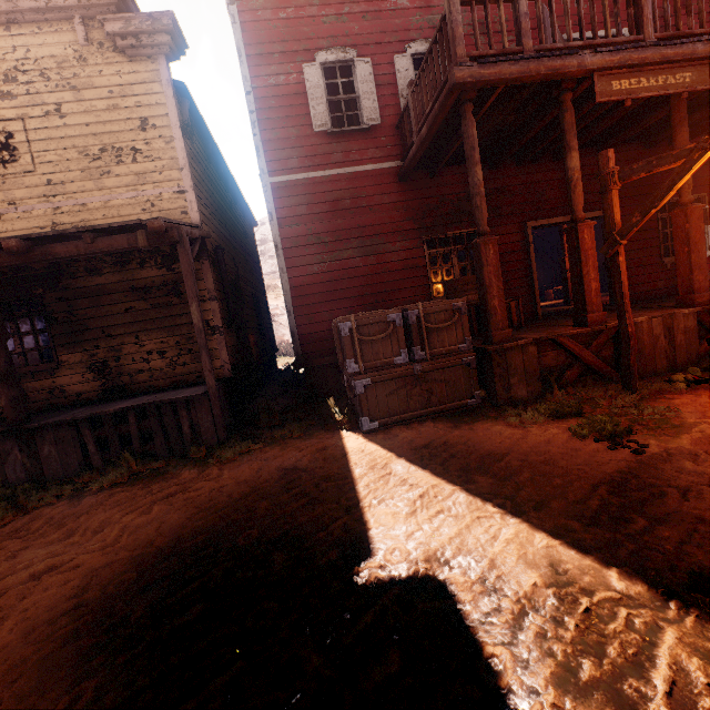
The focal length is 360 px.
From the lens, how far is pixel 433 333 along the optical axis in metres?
5.71

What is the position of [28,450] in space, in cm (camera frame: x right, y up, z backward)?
(-519, -153, -564)

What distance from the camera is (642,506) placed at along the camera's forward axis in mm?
2684

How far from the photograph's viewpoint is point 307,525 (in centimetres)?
322

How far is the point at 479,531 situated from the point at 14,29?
11428 mm

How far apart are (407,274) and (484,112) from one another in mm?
3268

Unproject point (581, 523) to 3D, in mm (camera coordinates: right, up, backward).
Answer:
(1665, -1234, -2605)

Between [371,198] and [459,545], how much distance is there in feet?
23.9

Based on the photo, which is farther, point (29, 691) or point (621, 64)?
point (621, 64)

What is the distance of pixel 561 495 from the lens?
2.98 m

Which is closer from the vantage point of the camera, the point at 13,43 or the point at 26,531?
the point at 26,531

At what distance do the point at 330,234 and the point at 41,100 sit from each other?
241 inches

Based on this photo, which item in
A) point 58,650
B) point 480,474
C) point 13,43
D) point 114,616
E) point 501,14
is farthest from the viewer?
point 13,43

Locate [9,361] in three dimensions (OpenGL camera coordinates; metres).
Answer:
(-5.51, -0.10, -5.66)

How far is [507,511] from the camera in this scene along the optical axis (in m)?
2.89

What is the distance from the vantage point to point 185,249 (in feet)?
18.8

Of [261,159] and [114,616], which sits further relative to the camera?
[261,159]

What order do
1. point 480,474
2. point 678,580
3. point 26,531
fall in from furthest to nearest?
point 26,531 → point 480,474 → point 678,580

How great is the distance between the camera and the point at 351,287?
805cm

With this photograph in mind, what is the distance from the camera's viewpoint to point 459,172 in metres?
8.13

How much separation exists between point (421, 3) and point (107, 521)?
36.5ft

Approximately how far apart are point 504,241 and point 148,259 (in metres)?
7.93

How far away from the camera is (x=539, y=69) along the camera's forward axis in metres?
4.87
